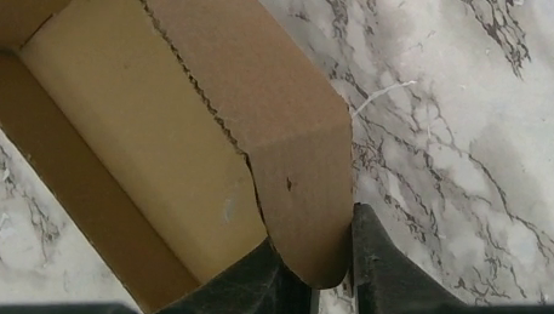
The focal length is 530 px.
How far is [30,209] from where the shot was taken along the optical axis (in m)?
0.312

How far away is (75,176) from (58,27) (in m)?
0.089

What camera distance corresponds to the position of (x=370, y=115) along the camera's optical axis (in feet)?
0.861

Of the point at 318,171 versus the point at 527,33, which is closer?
the point at 318,171

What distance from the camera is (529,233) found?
24.0cm

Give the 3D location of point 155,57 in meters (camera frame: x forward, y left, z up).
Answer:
(0.293, 0.064, 0.053)

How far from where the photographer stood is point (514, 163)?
24.3cm

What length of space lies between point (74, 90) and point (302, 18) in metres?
0.132

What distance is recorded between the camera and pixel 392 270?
0.298ft

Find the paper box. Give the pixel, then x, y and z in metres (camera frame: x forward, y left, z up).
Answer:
(141, 95), at (0.295, 0.071, 0.033)

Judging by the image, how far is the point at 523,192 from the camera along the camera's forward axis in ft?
0.791

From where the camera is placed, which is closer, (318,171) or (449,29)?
(318,171)

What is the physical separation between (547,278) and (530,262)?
0.011 m

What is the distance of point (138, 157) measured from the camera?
0.968ft

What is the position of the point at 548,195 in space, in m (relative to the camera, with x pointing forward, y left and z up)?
(0.238, -0.131, -0.019)

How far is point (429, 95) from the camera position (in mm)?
255

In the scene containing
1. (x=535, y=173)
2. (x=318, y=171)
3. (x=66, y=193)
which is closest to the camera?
(x=318, y=171)
